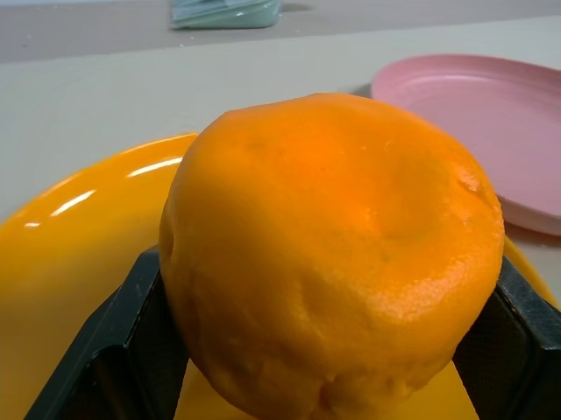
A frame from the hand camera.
Query: Please report the distance between the lens and the fruit at pixel (333, 255).
Result: The fruit at pixel (333, 255) appears at a camera distance of 5 cm.
Query: From where the camera is, is the point at (450, 93) the more distant one compared to the point at (371, 211)? Write 1 for yes and 0 for no.
Result: 1
Query: What's the 3D distance the fruit at pixel (333, 255) to the point at (445, 136)?
Result: The real-world distance between the fruit at pixel (333, 255) and the point at (445, 136) is approximately 4 cm.
Query: What depth would a depth sensor at the camera report for the point at (428, 223)?
Result: The depth of the point at (428, 223) is 6 cm.
Query: Guess how far the point at (325, 265) is from the lens.
Result: The depth of the point at (325, 265) is 5 cm.
Query: is the point at (445, 136) further away than 13 cm from cam
Write 1 for yes and 0 for no.
Result: 0
Query: How far away does the point at (236, 243) sit from the point where this was shot?
Result: The point at (236, 243) appears at a camera distance of 6 cm.
Query: What's the range from the camera to the point at (252, 154)?
Result: The camera sees the point at (252, 154) at a depth of 6 cm.
